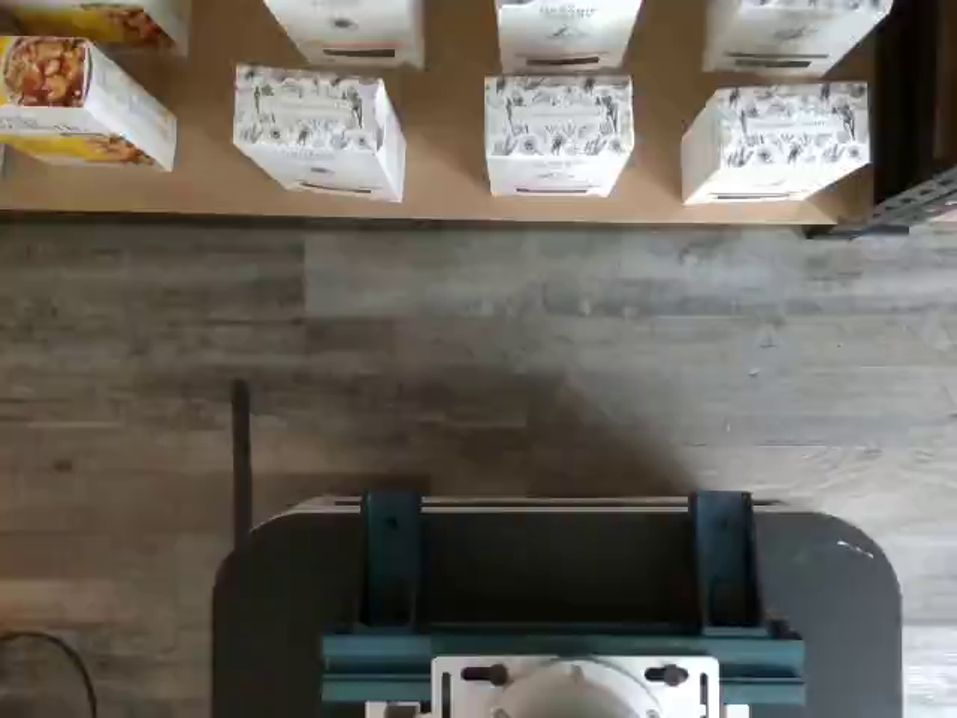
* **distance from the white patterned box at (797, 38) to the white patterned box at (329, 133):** 436mm
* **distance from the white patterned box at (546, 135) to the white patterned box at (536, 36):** 142mm
